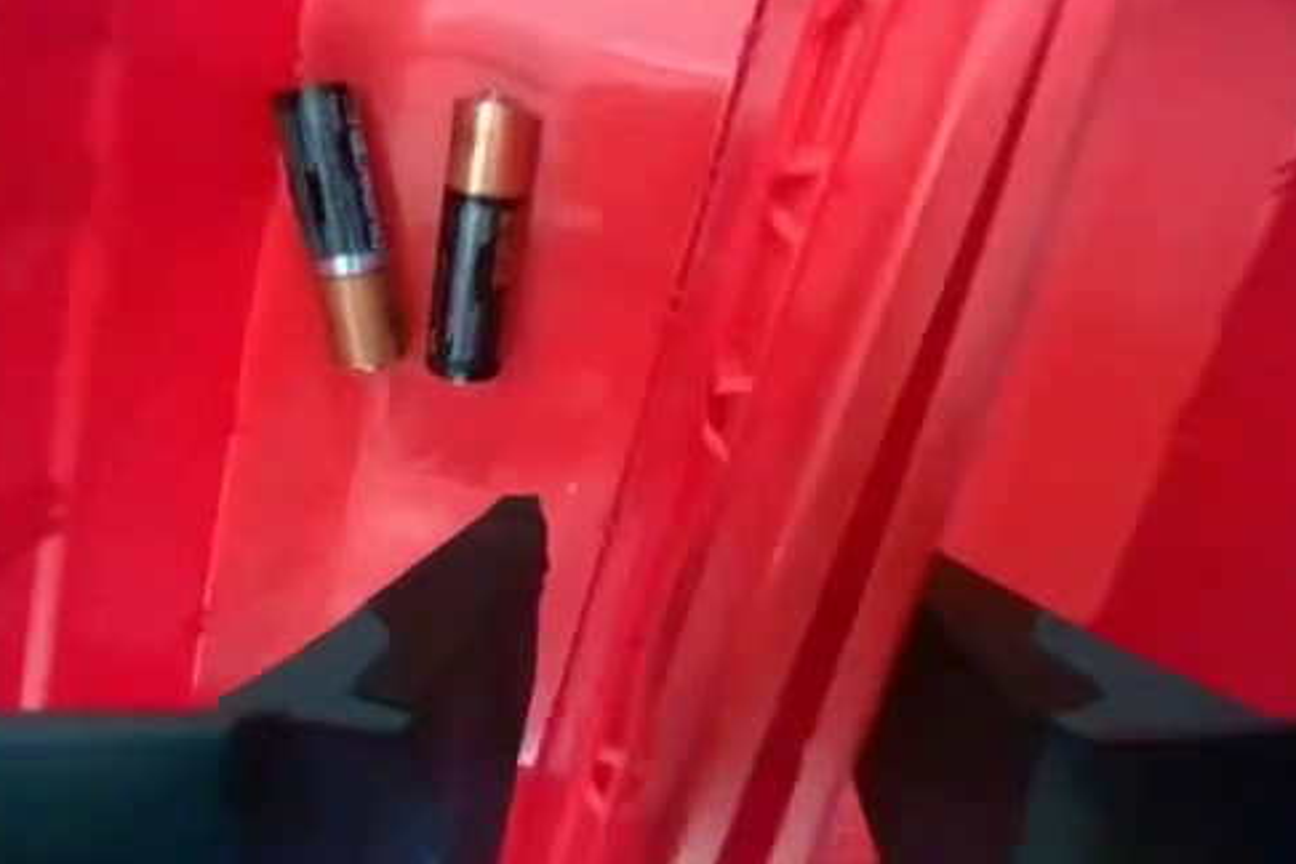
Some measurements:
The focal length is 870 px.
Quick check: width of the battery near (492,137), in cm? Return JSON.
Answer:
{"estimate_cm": 1.3}
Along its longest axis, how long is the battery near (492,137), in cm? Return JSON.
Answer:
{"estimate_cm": 4.6}
